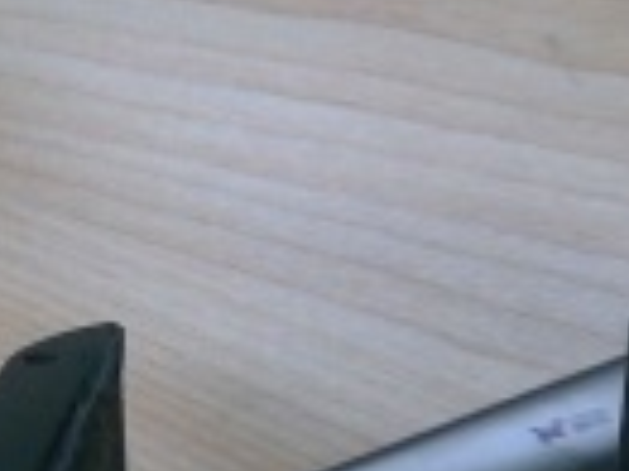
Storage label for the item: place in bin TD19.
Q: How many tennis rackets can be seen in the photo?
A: None.
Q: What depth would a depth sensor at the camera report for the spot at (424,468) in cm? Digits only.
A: 11.7
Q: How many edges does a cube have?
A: A cube has twelve edges.
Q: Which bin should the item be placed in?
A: The item should go in bin TD19.
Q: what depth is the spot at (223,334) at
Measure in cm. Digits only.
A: 13.8
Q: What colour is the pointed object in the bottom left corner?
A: It is a very dark colour, close to black.
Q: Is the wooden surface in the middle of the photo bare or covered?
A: Bare.
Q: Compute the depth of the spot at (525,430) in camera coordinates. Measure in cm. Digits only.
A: 11.7
